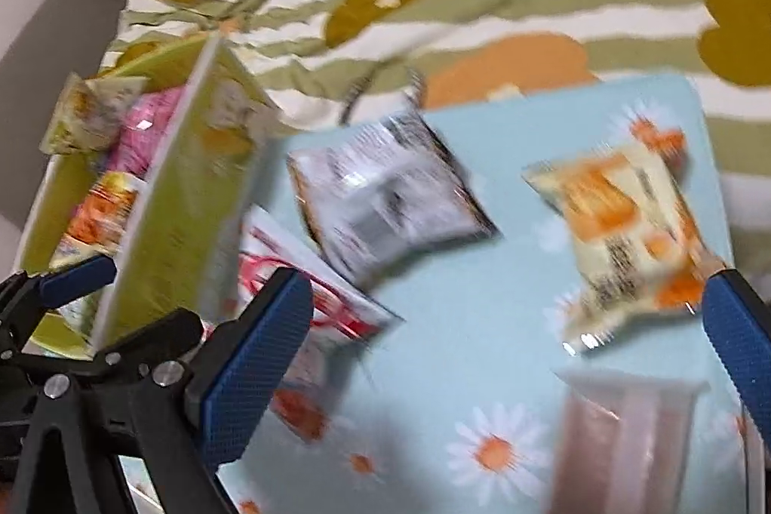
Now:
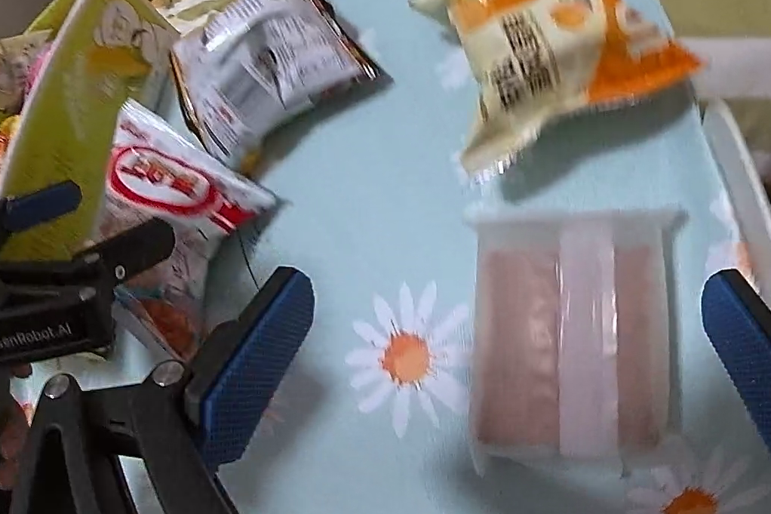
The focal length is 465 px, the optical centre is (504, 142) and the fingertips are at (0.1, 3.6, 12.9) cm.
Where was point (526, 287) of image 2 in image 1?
[595, 425]
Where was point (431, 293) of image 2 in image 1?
[520, 412]
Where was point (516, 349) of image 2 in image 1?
[582, 464]
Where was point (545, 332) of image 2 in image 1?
[604, 457]
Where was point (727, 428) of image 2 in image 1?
out of view
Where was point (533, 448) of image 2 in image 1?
out of view
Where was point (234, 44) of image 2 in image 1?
[370, 193]
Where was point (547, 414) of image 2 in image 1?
[597, 508]
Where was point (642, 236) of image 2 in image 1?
[676, 403]
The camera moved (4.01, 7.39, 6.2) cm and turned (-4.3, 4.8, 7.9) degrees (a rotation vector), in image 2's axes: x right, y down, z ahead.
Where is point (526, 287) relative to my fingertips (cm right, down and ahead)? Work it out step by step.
Same point in image 1: (595, 425)
Lens distortion: too large to triangulate
Estimated depth ~ 14.6 cm
Right of the camera = (x - centre x) * depth / focal length = (526 - 504) * 14.6 / 465 = 0.7 cm
Down from the camera = (y - centre y) * depth / focal length = (287 - 142) * 14.6 / 465 = 4.6 cm
From the fingertips = (right, down, depth) - fingertips = (0.7, 4.6, 14.6) - (0.1, 3.6, 12.9) = (0.6, 1.0, 1.7) cm
Is that point where the fingertips would close? maybe
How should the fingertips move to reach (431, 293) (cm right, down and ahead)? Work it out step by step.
Same point in image 1: (520, 412)
Lens distortion: too large to triangulate
Estimated depth ~ 18.7 cm
Right of the camera ~ -3.1 cm
Down from the camera ~ 6.4 cm
From the fingertips = (right, down, depth) - fingertips = (-3.1, 6.4, 18.7) - (0.1, 3.6, 12.9) = (-3.2, 2.8, 5.8) cm
Is that point where the fingertips would close? no
